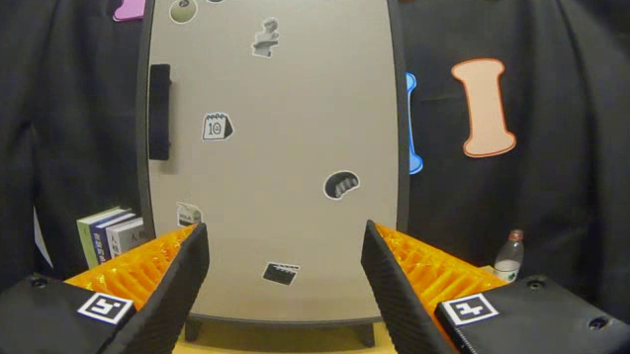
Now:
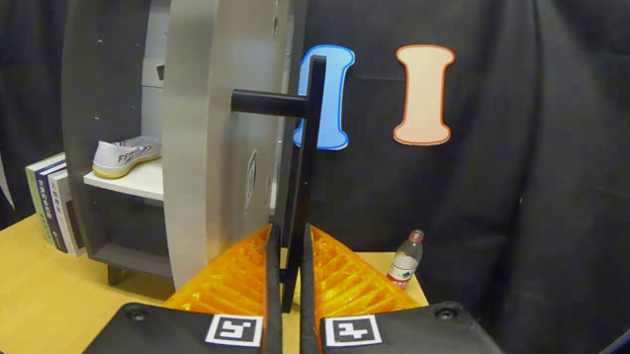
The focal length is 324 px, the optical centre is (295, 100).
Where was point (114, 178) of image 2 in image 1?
hidden
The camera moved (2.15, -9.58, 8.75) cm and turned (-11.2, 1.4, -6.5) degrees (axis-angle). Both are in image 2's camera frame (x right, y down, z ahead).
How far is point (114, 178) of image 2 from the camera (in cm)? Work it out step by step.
Same point in image 1: hidden, so can't triangulate
Depth: about 48.6 cm
